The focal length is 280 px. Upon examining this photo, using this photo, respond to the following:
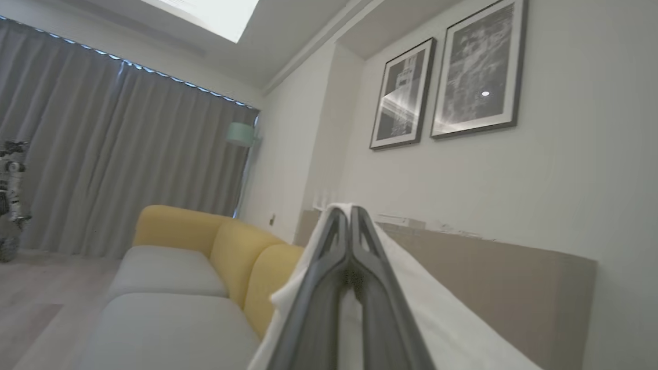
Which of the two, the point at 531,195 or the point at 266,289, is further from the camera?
the point at 266,289

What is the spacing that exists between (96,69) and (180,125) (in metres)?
0.936

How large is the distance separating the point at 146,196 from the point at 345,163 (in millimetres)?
2385

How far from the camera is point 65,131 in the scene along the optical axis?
2.841m

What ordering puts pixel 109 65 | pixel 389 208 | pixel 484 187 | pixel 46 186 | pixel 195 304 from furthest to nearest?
pixel 109 65 → pixel 46 186 → pixel 389 208 → pixel 195 304 → pixel 484 187

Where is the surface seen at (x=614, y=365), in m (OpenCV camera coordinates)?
(0.754, 0.477, 0.653)

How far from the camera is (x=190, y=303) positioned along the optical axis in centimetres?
128.1

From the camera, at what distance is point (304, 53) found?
259.1 centimetres

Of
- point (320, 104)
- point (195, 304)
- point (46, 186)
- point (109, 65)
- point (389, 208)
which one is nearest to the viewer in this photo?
point (195, 304)

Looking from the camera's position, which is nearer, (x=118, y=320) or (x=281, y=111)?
(x=118, y=320)

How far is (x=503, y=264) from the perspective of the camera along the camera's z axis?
0.741 metres

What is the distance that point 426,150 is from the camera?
1439mm

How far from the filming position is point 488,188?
1.096 meters

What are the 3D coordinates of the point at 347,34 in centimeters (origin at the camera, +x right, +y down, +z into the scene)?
(13.2, -107.5, 203.0)

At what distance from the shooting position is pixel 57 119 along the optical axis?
2809 millimetres

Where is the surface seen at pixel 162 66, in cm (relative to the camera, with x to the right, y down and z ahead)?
(-185.2, -132.7, 325.2)

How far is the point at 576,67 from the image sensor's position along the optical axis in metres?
0.921

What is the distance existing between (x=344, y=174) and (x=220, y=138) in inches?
84.60

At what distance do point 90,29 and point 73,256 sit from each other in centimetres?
227.5

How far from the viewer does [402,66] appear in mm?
1736

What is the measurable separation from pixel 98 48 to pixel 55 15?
44.3cm

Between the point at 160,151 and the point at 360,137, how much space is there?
2434 mm

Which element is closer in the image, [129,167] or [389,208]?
[389,208]
